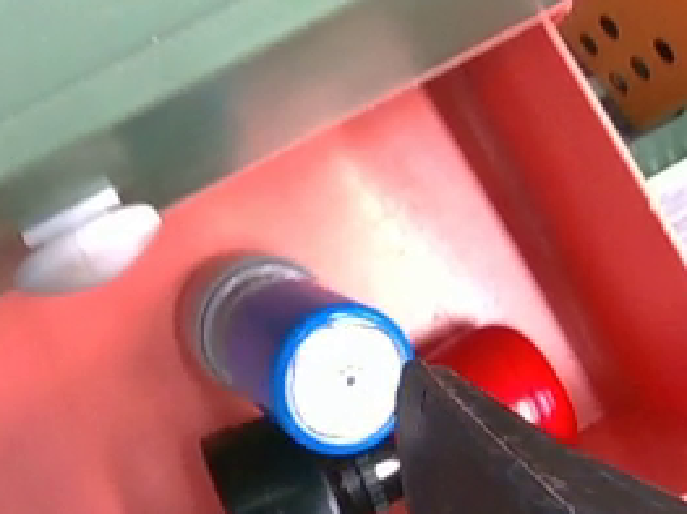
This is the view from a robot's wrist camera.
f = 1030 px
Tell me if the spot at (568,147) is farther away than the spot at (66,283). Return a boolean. true
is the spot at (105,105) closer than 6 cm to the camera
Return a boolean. false
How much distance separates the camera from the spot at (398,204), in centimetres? Approximately 24.9 cm.
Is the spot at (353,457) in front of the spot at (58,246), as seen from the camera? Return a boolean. false
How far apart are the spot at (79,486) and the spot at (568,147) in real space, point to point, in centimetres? It's about 13.4 cm.
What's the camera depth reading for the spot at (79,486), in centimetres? The camera is 23.8 cm from the spot at (79,486).
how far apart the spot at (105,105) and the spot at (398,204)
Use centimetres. It's about 15.1 cm.
